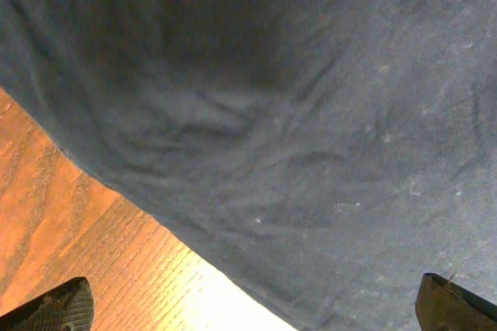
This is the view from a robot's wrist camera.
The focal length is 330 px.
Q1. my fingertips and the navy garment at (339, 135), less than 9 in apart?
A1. Yes

